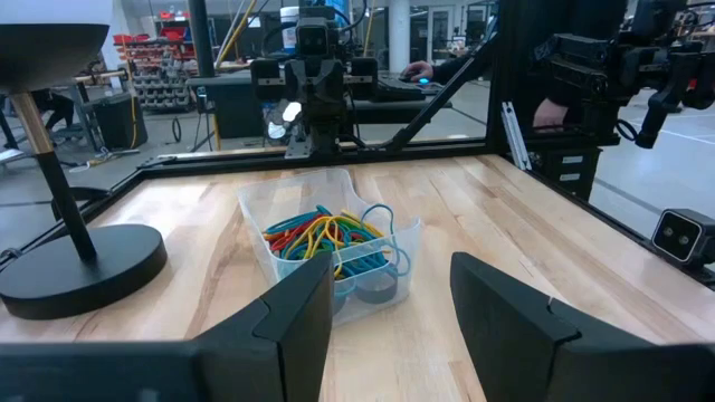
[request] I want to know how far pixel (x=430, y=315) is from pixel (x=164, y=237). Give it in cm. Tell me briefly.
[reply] Close to 30.4 cm.
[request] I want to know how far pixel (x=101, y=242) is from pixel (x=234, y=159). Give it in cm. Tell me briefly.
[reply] Close to 28.2 cm.
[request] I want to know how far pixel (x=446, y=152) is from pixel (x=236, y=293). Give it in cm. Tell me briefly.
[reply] Close to 45.4 cm.
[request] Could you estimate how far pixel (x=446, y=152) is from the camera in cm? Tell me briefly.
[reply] I'd say 64.2 cm.
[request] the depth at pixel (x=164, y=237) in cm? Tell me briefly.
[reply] About 40.0 cm.
